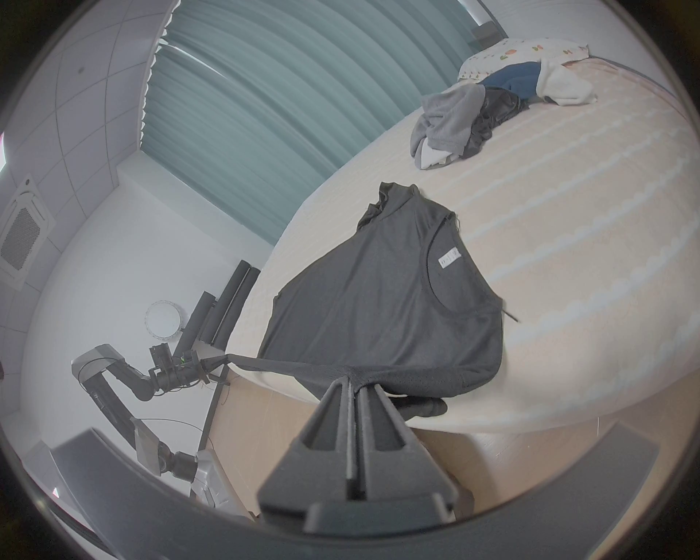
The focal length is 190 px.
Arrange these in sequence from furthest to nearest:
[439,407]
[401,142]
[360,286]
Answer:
[401,142] > [360,286] > [439,407]

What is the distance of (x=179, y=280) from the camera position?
1951mm

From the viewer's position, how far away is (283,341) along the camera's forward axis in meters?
0.472

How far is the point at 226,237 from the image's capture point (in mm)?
2348

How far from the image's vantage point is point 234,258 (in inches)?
95.57

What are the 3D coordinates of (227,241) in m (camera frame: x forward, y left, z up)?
(2.355, 1.719, 0.545)

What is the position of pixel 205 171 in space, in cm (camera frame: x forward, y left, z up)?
(181.2, 180.3, 136.5)

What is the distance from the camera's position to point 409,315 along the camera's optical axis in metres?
0.244

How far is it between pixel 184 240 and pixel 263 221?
1.134 metres

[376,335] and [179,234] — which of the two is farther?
[179,234]

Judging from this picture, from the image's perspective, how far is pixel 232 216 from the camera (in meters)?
2.408

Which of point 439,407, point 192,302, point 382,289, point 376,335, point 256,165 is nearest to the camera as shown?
point 439,407

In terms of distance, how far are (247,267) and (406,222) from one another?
2606 mm

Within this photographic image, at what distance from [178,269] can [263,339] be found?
242.0cm

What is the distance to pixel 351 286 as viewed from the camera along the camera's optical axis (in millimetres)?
389

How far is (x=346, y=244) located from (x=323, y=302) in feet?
0.576

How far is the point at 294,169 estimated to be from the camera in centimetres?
172.6

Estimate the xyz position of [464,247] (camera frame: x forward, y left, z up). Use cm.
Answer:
(23.8, -16.1, 4.5)

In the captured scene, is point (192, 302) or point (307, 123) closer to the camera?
point (307, 123)

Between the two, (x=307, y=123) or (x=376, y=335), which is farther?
(x=307, y=123)

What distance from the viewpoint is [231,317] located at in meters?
2.165

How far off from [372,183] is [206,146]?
2.246 metres

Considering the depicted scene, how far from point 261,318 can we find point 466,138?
868 millimetres
